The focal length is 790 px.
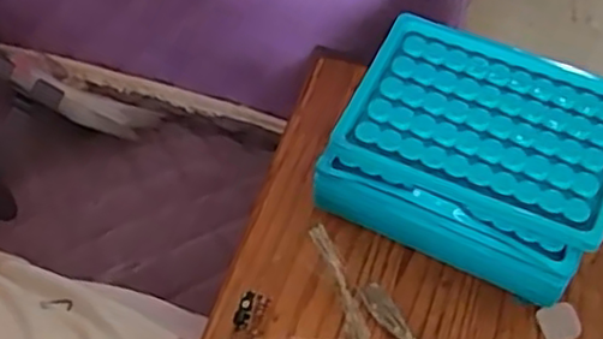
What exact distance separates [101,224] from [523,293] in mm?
276

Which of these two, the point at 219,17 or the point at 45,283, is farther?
the point at 219,17

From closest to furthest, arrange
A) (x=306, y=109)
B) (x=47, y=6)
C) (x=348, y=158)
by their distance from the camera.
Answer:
(x=348, y=158) → (x=306, y=109) → (x=47, y=6)

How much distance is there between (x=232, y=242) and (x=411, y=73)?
17.6 centimetres

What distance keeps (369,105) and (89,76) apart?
263mm

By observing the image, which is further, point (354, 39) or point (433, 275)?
point (354, 39)

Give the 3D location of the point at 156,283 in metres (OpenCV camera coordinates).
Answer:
(-0.091, 0.071, 0.499)

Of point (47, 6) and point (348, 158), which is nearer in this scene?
point (348, 158)

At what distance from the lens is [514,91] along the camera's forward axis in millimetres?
405

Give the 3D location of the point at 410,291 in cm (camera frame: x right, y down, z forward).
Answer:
(5.5, 6.2, 40.3)

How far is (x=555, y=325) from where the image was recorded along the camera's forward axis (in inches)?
15.34

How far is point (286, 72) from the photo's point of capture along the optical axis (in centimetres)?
52.4

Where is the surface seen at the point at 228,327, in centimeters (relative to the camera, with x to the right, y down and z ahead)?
(-3.5, 7.6, 37.9)

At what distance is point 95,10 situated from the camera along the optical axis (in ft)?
1.756

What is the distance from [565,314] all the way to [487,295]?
0.039 metres

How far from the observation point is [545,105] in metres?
0.401

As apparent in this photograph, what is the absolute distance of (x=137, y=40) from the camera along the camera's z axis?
0.543 m

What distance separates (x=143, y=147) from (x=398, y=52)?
21.6 centimetres

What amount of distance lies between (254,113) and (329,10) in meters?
0.113

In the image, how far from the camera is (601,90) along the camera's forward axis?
1.319ft

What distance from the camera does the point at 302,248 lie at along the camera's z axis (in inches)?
16.15

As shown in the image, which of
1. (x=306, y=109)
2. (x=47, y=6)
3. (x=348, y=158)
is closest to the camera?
(x=348, y=158)

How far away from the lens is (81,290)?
0.416 metres
